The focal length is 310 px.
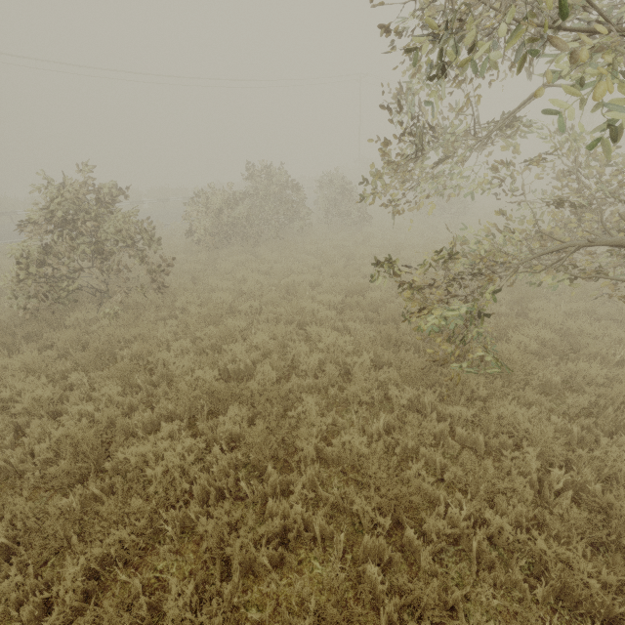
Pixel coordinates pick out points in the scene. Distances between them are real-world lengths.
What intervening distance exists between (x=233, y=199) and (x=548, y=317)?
1209cm

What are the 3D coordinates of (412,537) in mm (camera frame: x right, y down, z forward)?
(1068, 2402, 3334)

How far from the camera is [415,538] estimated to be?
3311 mm

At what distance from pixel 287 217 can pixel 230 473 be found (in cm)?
1427

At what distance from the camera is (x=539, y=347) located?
6441 mm

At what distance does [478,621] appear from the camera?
2.84 meters

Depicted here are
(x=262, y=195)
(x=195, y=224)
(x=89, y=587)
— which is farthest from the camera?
(x=262, y=195)

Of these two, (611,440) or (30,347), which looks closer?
(611,440)

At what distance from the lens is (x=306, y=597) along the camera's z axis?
2.92m

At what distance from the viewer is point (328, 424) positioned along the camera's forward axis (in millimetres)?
4879

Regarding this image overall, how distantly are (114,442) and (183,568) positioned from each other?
1972 millimetres

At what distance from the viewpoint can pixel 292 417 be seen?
5199 mm

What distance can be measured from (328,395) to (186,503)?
8.83 feet

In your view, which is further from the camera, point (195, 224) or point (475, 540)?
point (195, 224)

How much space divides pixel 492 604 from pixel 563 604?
28.9 inches

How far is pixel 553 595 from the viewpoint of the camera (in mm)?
2932

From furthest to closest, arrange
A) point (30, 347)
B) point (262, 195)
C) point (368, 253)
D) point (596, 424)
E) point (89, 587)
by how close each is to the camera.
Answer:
point (262, 195)
point (368, 253)
point (30, 347)
point (596, 424)
point (89, 587)

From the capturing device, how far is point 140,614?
2756 mm

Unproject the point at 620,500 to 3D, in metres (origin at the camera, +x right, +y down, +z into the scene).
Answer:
(3.31, 2.02, 3.36)

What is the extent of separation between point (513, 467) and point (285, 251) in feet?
35.5

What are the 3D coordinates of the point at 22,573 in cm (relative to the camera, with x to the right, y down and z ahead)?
(-290, 262, 313)

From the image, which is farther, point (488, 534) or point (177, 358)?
point (177, 358)
